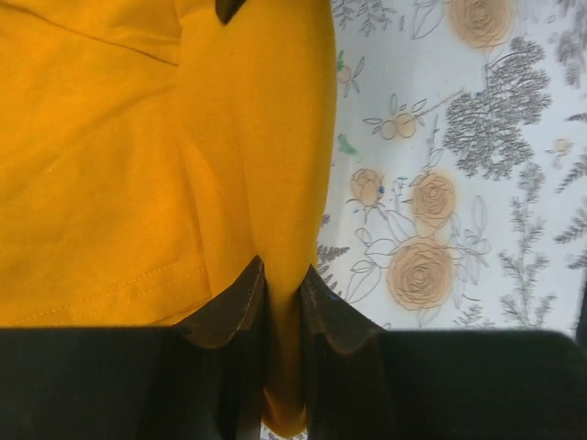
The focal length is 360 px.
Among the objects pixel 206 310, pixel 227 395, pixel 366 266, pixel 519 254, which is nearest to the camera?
pixel 227 395

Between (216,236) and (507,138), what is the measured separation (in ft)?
0.560

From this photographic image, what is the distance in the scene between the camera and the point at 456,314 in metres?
0.201

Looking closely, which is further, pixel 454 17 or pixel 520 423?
pixel 454 17

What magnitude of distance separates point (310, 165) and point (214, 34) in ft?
0.240

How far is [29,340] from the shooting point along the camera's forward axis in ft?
0.108

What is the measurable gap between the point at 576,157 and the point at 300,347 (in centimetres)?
21.4

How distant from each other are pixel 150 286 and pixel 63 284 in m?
0.037

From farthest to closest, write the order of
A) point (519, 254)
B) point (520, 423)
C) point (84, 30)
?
point (519, 254) → point (84, 30) → point (520, 423)

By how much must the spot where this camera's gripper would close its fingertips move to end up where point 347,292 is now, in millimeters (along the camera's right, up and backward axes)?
(33, -18, -37)

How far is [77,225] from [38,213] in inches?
0.63

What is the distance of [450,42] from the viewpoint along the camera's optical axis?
0.191 metres

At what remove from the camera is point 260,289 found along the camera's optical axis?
0.107 metres

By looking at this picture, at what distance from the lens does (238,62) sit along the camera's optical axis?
5.03 inches

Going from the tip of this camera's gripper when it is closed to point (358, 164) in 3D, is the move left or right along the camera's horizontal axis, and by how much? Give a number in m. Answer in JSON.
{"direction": "right", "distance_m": 0.038}

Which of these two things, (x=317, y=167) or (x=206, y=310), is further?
(x=317, y=167)

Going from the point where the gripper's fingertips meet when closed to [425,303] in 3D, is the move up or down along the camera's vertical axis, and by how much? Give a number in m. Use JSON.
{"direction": "down", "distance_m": 0.026}

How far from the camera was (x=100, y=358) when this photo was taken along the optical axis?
0.104 feet

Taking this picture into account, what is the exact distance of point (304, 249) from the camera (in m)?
0.124

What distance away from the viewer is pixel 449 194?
19.6cm

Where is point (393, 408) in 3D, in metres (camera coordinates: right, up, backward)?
(0.009, -0.015, -0.030)

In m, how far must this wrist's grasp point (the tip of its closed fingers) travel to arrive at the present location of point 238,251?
0.019

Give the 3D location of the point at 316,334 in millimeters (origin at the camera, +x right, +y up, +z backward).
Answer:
(6, -22, -73)

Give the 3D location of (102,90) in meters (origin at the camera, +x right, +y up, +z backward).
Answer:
(-0.079, 0.057, -0.153)

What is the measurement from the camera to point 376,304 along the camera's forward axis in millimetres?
190

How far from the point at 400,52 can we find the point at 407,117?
0.033 m

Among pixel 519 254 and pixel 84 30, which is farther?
pixel 519 254
